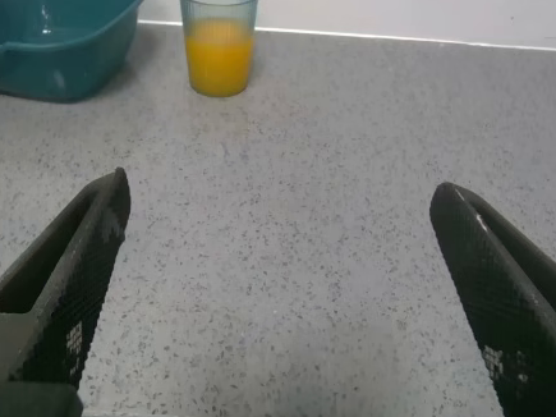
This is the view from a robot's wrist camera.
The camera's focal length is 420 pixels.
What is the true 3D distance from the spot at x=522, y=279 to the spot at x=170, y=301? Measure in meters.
That's roughly 0.245 m.
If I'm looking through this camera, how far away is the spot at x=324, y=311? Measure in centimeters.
About 30.0 cm from the camera.
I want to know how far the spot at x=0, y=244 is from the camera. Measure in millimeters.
Depth: 308 mm.
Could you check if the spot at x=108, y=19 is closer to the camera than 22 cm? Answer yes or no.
no
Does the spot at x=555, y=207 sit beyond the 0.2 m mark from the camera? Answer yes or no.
yes
